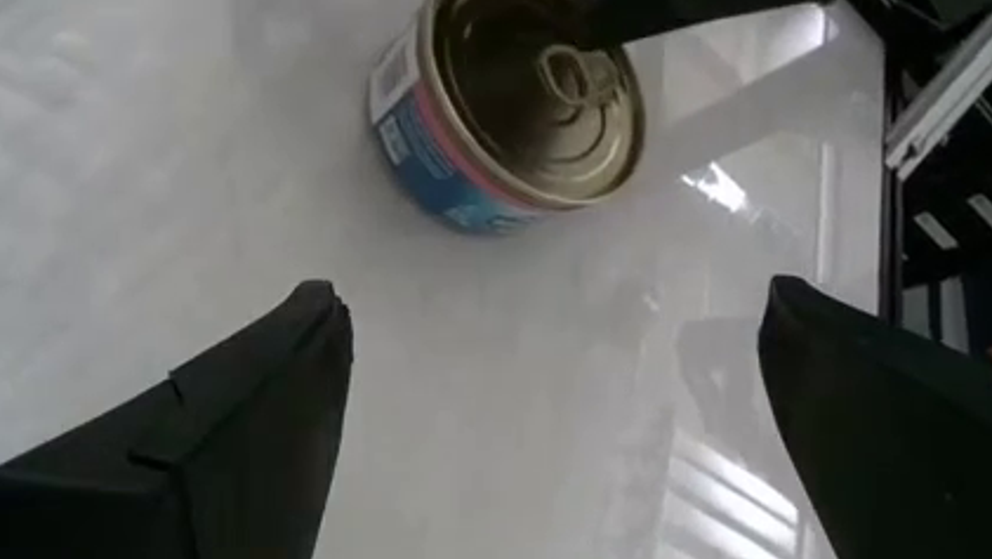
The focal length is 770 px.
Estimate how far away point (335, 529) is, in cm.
19.2
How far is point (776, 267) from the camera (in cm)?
34.7
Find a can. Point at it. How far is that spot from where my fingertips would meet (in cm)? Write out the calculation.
Where the fingertips would meet: pixel (553, 320), depth ~ 11.0 cm
Can: pixel (505, 107), depth ~ 22.0 cm
Forward = object depth - fingertip depth = 22.0 - 11.0 = 11.0 cm
Right of the fingertips ~ -0.4 cm
Down from the fingertips ~ -4.2 cm
Total distance = sqrt(forward**2 + right**2 + down**2) = sqrt(11.0**2 + (-0.4)**2 + (-4.2)**2) = 11.8 cm
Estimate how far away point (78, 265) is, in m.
0.179
